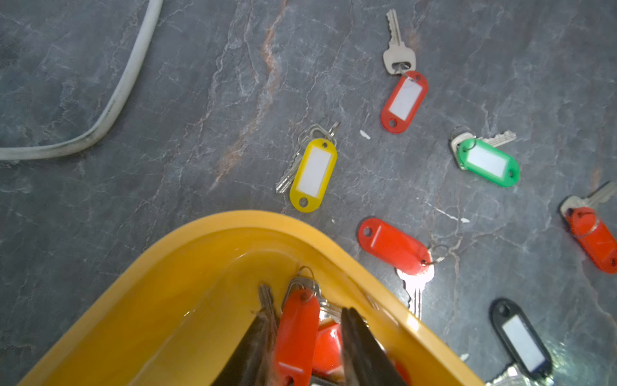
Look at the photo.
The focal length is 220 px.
From where the picture was taken, pixel 492,112 is about 17 cm away.
The z-distance from the camera to pixel 193,68 is 15 cm.
Pixel 409,166 sits 15 cm from the camera.
The estimated distance from pixel 476,346 to pixel 332,148 is 15 cm.
